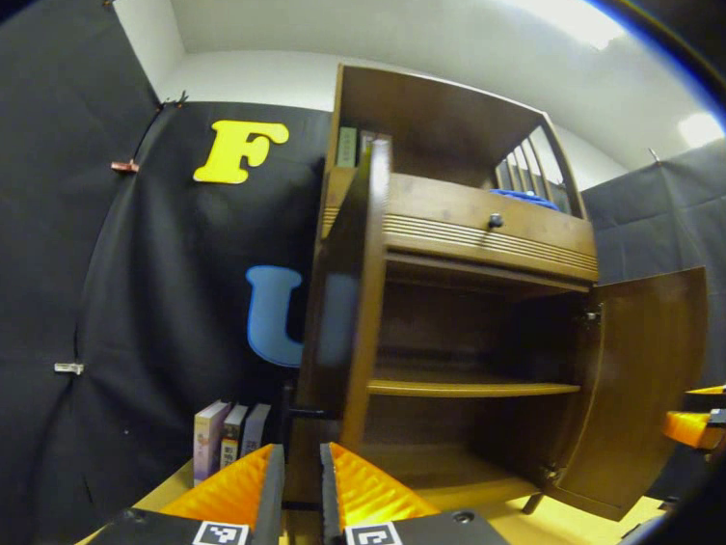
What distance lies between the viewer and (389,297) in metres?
0.826

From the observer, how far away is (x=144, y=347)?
75.4 cm

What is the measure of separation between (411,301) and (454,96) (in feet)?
2.198

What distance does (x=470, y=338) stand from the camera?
0.819m

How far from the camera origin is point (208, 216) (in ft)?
2.945

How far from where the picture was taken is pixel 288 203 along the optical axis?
96.2cm

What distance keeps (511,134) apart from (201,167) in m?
1.051

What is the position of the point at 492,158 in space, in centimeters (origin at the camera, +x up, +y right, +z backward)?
(46.3, 47.9, -97.6)

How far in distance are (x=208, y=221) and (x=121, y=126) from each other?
0.536 metres

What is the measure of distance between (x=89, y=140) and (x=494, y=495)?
150.6 centimetres

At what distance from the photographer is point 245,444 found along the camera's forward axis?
17.75 inches

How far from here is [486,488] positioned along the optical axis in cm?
50.3

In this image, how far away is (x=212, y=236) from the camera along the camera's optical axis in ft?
2.917

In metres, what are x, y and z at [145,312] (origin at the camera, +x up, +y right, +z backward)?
(-0.130, -0.671, -0.777)

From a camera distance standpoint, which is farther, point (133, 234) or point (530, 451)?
point (133, 234)

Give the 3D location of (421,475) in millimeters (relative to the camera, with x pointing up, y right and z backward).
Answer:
(-543, 173, -591)

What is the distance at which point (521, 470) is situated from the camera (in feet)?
1.802

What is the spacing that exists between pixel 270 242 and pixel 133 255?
1.514 ft

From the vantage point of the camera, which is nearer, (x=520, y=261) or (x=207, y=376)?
(x=520, y=261)

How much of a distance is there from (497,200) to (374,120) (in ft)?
1.737
